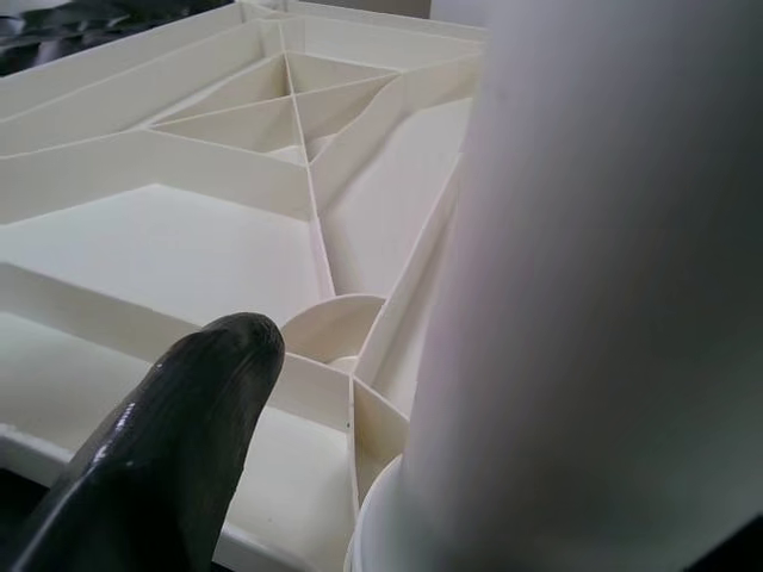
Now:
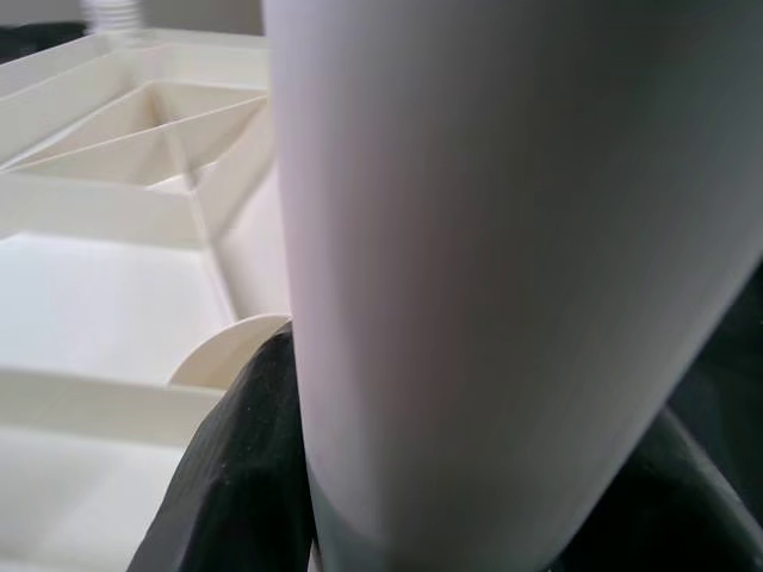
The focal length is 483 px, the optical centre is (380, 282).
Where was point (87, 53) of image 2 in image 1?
[231, 20]
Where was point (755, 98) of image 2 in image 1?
out of view
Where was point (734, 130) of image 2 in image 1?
out of view
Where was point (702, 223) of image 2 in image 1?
out of view
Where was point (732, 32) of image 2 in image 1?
out of view
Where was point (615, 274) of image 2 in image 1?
out of view
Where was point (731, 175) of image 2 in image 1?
out of view
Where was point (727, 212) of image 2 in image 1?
out of view
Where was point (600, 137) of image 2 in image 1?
out of view
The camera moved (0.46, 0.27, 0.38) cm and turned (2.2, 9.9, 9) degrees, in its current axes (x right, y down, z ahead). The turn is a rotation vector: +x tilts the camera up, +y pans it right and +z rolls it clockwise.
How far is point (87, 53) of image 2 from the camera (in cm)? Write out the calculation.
Match in image 1: (231, 20)
Lens distortion: small
Without the rotation = (231, 20) rotated by (-2.2, -9.9, -9) degrees = (96, 58)
Parallax in x = 96 - 87 = 9 px, too small to triangulate
Estimated depth ≈ 40.3 cm
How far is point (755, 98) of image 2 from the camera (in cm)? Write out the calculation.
Match in image 1: out of view, so can't triangulate
Estimated depth ≈ 4.0 cm
